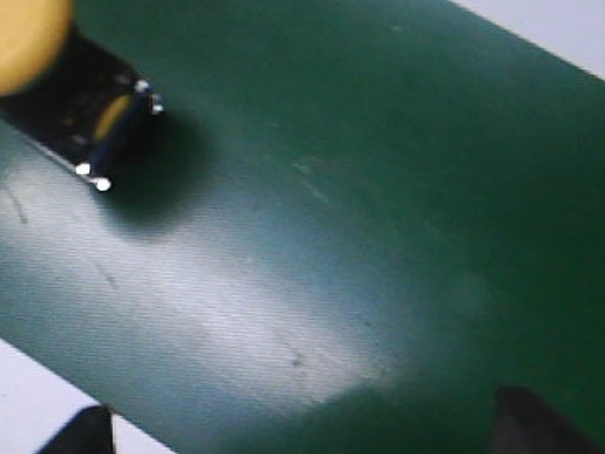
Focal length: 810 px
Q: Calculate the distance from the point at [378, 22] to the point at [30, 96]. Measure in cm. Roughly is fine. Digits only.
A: 11
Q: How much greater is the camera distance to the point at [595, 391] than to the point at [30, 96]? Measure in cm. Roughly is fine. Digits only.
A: 4
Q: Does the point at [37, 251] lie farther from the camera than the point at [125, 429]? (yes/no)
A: No.
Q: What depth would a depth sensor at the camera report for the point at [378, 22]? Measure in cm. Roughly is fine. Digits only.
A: 23
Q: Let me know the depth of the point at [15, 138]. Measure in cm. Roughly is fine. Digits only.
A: 23
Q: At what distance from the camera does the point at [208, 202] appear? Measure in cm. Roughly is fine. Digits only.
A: 23
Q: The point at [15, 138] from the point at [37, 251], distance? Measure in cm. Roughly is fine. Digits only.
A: 3
